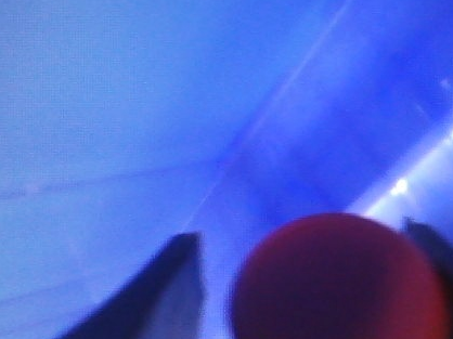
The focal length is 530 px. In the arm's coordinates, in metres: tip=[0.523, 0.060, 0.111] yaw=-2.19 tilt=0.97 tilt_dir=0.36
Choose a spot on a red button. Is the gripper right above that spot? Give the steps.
Red button: pixel (339, 302)
Going straight down, the gripper lands at: (304, 269)
Gap right in the image ≈ 0.022 m
Gap up in the image ≈ -0.002 m
Image right, in the arm's axes = (cos(yaw), sin(yaw)) = (cos(-2.19), sin(-2.19)) = (-0.580, -0.814)
Image up, in the arm's axes = (-sin(yaw), cos(yaw)) = (0.814, -0.580)
Move = gap right * image right + gap up * image up = 0.022 * (-0.580, -0.814) + (-0.002) * (0.814, -0.580) = (-0.014, -0.017) m
New position = tip + move = (0.523, 0.060) + (-0.014, -0.017) = (0.509, 0.043) m
Distance to move = sqrt((-0.014)^2 + (-0.017)^2) = 0.022 m
Lined up (within 0.02 m)? 0.022 >= 0.02, so no
